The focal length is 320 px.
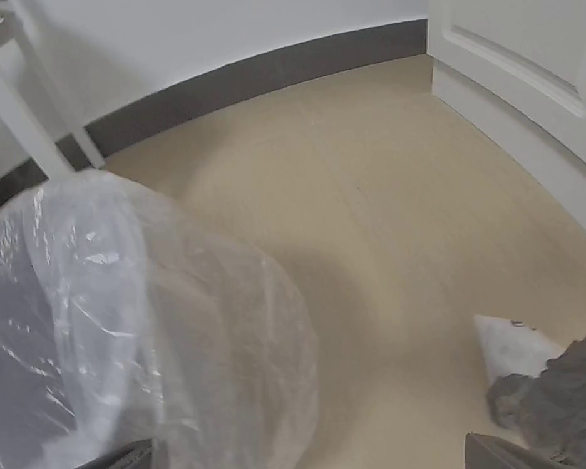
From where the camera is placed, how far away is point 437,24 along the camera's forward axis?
496 millimetres

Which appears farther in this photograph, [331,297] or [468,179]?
[468,179]

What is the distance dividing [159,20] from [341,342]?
0.683 meters

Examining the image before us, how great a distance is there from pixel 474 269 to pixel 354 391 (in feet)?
0.666

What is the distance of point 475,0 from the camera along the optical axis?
1.276 feet

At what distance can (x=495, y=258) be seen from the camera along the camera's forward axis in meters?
0.353

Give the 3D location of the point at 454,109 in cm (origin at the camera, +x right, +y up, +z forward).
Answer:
(30.7, 25.0, 57.2)

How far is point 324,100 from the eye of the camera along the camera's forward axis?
676 mm

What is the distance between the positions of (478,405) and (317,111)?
58.6cm

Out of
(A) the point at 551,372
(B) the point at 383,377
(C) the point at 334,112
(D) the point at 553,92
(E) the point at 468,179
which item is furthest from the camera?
(C) the point at 334,112

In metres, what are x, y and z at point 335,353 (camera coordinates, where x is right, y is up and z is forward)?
(0.044, -0.123, 0.319)

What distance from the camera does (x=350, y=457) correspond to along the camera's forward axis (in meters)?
0.247

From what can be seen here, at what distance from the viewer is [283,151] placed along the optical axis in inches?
22.65

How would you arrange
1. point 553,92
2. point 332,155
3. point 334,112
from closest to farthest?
1. point 553,92
2. point 332,155
3. point 334,112

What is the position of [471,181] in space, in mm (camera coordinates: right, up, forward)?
(264, 85, 444)

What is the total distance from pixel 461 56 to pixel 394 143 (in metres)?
0.189

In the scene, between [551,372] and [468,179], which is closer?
[551,372]

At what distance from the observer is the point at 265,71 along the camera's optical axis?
0.714 m

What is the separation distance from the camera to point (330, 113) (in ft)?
2.091

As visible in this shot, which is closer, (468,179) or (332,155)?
(468,179)

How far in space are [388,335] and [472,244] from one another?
0.167 meters

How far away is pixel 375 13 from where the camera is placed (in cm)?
67.9

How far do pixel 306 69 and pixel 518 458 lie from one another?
81.2 cm
